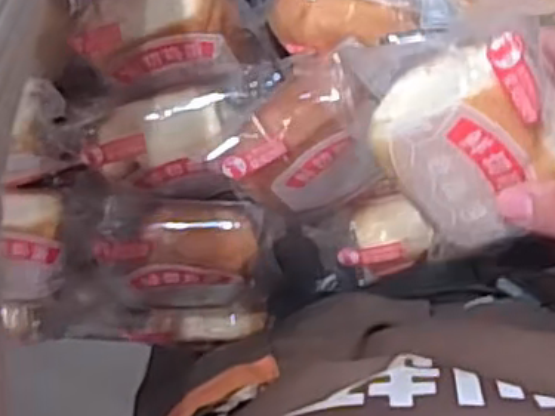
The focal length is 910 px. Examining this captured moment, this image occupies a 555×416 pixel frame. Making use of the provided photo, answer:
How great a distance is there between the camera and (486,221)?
1.291 ft

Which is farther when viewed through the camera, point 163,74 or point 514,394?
point 163,74

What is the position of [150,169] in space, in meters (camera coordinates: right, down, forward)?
(-0.075, -0.023, 0.534)

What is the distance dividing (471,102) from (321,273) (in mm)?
290

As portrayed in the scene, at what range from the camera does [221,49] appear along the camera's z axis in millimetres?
531

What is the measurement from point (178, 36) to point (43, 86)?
89 millimetres

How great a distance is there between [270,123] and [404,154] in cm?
14.6

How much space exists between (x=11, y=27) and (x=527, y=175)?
22.3cm

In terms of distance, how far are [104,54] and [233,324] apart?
7.92 inches

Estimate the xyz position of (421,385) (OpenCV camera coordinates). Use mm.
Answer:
(49, 61, 319)

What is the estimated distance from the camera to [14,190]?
59.1 centimetres

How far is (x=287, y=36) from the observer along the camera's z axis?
52.8cm

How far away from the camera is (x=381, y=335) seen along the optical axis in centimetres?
43.6

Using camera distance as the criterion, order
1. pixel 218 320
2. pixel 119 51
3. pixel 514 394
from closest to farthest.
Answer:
pixel 514 394
pixel 119 51
pixel 218 320

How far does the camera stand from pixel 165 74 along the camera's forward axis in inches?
21.06

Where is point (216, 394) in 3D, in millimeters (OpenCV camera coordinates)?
(-35, 106, 522)

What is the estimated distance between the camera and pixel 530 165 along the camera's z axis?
37.3 centimetres

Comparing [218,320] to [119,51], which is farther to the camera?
[218,320]

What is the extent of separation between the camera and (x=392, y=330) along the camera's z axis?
441mm

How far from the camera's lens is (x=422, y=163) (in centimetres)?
38.1

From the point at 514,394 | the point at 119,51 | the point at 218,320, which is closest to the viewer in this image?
the point at 514,394

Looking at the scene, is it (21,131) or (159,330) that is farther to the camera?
(159,330)
